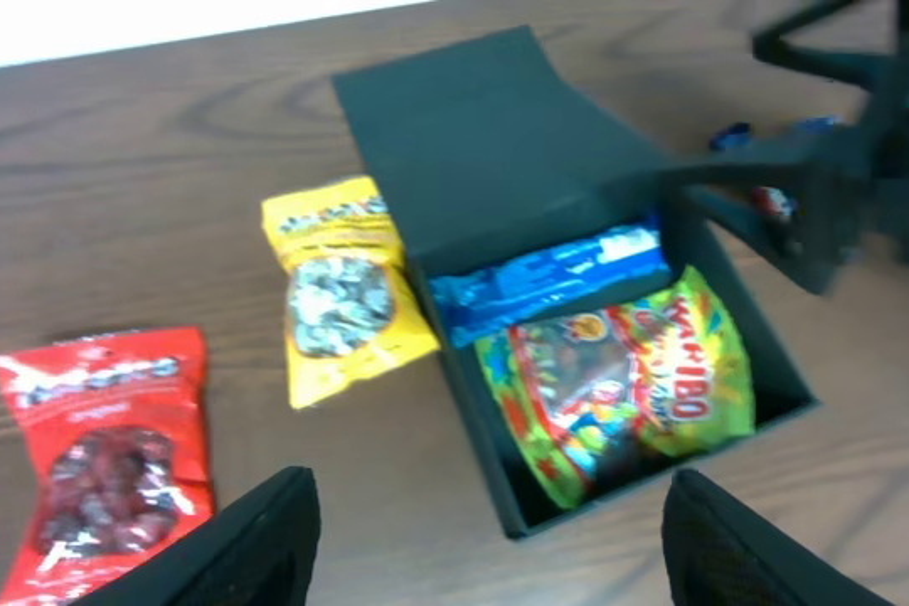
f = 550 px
If I crop a thin strip at a time from the right side, which of the yellow packet located at (357, 330) or the red packet located at (100, 393) stays in the picture longer?

The red packet.

Dragging the red packet located at (100, 393) to the left in the image: away from the centre or toward the centre?

Away from the centre.

